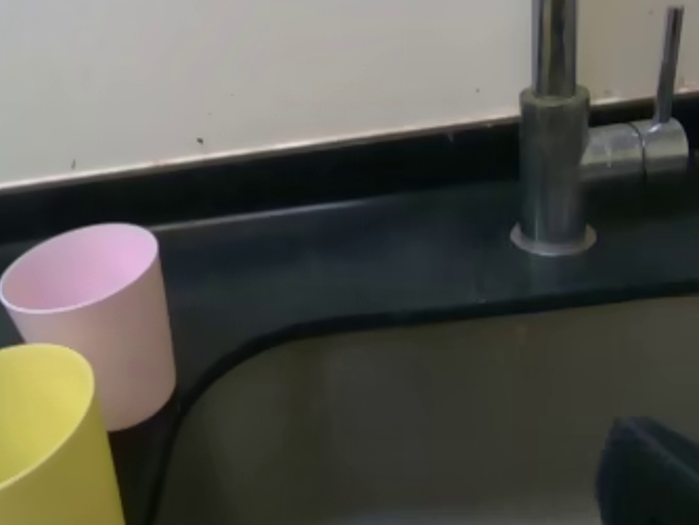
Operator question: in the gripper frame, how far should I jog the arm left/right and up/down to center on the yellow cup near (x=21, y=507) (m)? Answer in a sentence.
It's 0.078 m left and 0.109 m down.
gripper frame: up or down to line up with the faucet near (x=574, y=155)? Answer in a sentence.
You'd move down.
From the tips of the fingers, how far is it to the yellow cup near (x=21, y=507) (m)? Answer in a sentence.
Distance is 0.151 m.
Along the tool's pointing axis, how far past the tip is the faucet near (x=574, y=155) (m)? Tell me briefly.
0.269 m.
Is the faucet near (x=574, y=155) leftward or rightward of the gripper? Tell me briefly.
Right, judging by the image.
